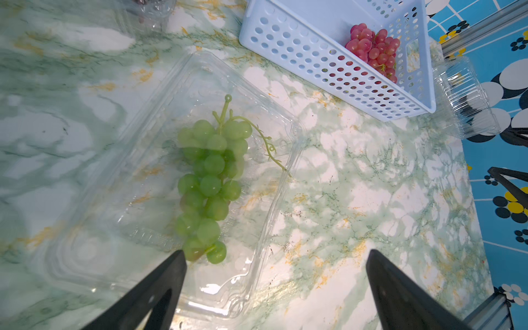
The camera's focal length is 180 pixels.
Measured along the approach axis, the fingertips are short of the basket at (299, 37) by 18.9 cm.
The end effector points straight at the basket at (299, 37) after shifting 3.2 cm right and 10.5 cm up.
